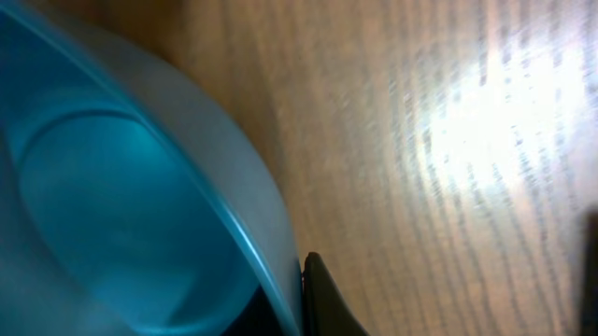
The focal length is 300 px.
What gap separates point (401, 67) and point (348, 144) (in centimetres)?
3.0

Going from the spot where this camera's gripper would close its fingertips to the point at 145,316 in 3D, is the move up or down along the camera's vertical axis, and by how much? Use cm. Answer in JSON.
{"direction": "down", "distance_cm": 3.3}

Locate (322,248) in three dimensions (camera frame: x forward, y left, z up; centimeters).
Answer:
(12.4, -1.1, -3.3)

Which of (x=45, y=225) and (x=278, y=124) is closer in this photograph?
(x=278, y=124)

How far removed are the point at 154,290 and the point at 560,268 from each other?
6.70 inches

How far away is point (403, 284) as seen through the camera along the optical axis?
0.421 ft

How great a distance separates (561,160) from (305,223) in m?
0.094

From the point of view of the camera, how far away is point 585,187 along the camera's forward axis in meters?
0.109

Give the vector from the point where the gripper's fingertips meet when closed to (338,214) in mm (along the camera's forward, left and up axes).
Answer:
(23, -17, 16)

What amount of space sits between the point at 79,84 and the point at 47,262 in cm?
8.2

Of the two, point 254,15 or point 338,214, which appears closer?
point 254,15

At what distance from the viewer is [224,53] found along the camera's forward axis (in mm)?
98

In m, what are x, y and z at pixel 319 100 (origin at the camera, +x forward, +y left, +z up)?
(0.102, -0.008, 0.022)

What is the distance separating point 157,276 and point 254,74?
0.095m

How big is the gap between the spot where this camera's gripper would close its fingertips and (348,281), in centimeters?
4.4

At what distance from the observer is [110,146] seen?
111 mm

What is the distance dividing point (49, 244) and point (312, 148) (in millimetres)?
121

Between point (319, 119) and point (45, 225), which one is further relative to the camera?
point (45, 225)

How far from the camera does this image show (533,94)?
0.322 feet

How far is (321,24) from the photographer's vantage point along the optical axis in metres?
0.094

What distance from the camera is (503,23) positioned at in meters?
0.091

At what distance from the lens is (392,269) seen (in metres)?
0.126

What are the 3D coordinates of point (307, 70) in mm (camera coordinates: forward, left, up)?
(99, -4, 32)

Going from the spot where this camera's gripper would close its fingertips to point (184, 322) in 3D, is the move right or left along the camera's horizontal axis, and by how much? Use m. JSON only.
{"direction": "left", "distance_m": 0.049}

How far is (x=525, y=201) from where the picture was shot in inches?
4.41
